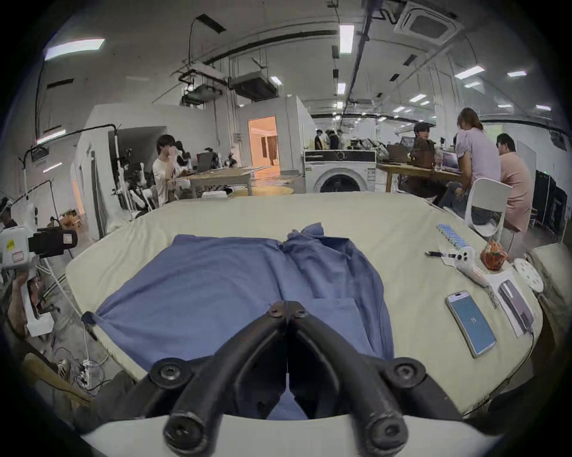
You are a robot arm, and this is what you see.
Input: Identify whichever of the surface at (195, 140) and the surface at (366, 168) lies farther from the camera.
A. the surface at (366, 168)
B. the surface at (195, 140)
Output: B.
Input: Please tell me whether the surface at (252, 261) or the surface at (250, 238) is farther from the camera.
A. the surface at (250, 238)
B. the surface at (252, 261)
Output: A.
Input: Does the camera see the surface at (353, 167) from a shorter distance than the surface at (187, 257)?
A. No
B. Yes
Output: A.
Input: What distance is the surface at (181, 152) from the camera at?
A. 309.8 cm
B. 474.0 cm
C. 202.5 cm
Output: A.
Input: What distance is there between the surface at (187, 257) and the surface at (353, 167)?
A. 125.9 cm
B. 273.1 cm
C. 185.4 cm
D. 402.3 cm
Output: A.
